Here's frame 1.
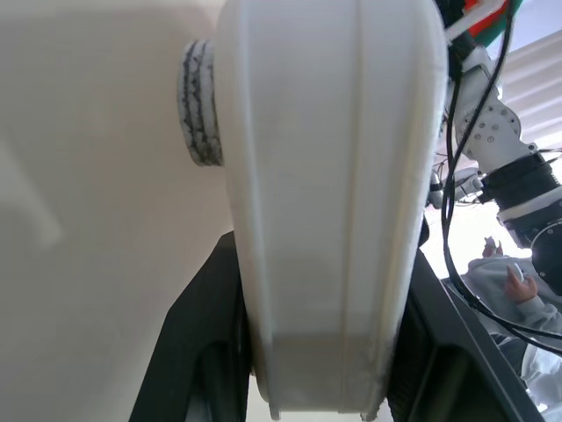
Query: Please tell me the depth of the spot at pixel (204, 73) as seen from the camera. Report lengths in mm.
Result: Maybe 61 millimeters.
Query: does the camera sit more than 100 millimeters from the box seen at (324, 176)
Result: No.
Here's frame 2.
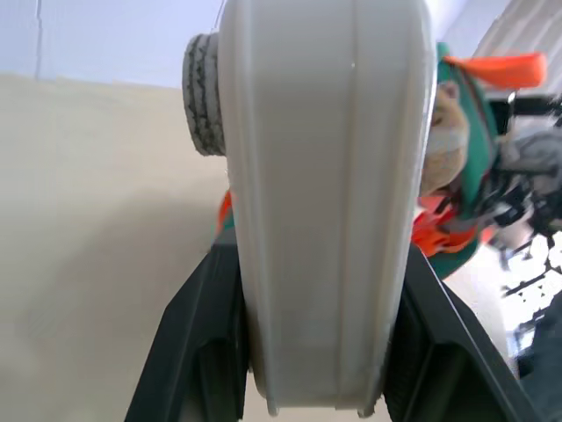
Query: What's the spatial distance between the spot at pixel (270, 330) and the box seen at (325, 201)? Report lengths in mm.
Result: Approximately 26 millimeters.
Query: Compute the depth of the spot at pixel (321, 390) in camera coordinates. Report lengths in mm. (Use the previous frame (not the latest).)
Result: Around 70 millimeters.
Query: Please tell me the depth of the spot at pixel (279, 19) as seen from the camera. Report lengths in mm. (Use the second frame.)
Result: I'd estimate 54 millimeters.
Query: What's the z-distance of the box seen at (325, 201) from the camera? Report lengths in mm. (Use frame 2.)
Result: About 56 millimeters from the camera.
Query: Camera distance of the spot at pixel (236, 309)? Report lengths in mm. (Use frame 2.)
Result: It's roughly 61 millimeters from the lens.
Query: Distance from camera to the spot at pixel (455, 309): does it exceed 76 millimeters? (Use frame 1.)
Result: No.
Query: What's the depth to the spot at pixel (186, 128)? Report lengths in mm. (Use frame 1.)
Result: 62 millimeters, roughly.
